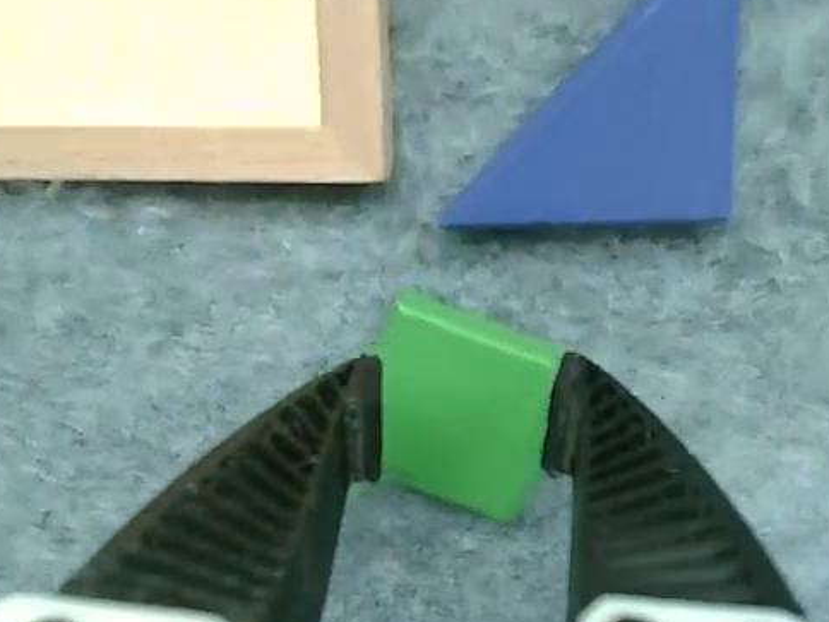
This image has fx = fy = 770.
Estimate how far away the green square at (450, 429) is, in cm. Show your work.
Physical size ≈ 3.5 cm
Edge pixels: (427, 494), (489, 320)
Apparent size = √((489 - 427)² + (494 - 320)²) = 185 px
Distance = focal length · physical size / apparent size = 770 · 3.5 / 185 = 14.6 cm
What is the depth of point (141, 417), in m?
0.152
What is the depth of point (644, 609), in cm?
7.4
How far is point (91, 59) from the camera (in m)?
0.129
